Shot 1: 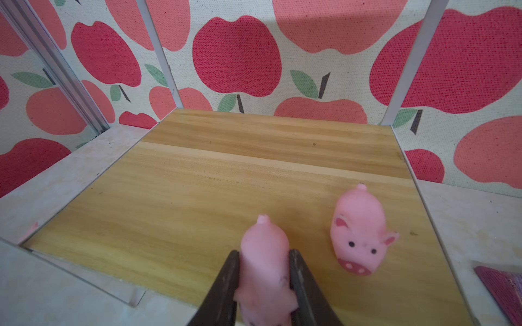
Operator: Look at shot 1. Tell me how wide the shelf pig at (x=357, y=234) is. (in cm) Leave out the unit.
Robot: 3.5
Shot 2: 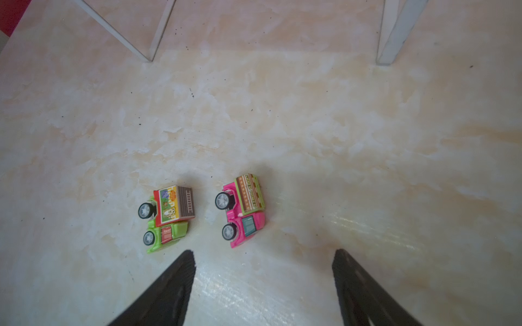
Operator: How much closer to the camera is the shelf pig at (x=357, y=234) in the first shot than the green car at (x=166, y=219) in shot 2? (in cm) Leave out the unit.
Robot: 5.8
